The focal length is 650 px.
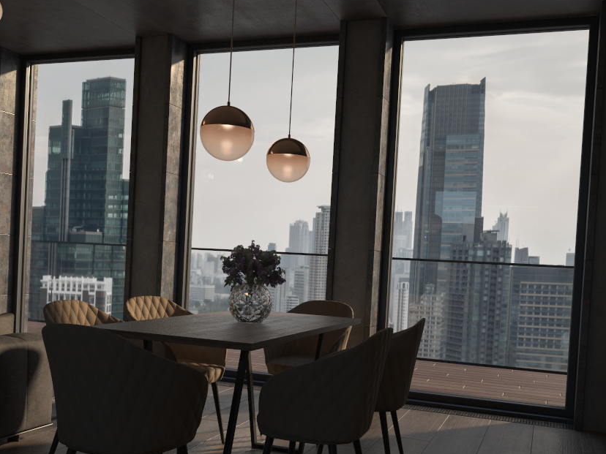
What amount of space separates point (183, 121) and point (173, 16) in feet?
3.09

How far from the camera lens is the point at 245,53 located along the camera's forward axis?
5.88 meters

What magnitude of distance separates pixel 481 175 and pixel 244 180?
80.9 inches

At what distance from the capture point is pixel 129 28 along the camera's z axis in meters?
5.78

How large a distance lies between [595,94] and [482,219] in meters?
1.18

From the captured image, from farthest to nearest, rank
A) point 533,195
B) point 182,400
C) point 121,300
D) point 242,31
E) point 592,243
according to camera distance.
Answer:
point 121,300, point 242,31, point 533,195, point 592,243, point 182,400

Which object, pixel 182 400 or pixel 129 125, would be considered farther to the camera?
pixel 129 125

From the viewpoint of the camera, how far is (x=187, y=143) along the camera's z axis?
19.6ft

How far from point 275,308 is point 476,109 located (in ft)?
7.66

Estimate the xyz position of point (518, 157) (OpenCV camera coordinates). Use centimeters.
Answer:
(166, -53, 497)

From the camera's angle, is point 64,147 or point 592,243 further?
point 64,147

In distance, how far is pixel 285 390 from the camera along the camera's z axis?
2.41 metres

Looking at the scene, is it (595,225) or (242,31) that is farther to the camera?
(242,31)

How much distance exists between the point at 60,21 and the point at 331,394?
4.61 meters

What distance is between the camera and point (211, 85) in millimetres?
5986

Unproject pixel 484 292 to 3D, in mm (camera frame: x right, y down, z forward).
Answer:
(1420, 513, 4975)

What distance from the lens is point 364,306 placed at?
5043 millimetres

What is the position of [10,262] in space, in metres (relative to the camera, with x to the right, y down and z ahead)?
(-2.94, 0.36, 6.60)

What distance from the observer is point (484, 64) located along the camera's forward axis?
5.11 meters

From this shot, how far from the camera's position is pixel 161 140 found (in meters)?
5.82

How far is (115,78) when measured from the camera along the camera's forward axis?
6.37 m

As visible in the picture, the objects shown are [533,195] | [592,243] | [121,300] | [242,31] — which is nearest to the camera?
[592,243]

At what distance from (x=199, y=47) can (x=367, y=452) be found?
3.97m
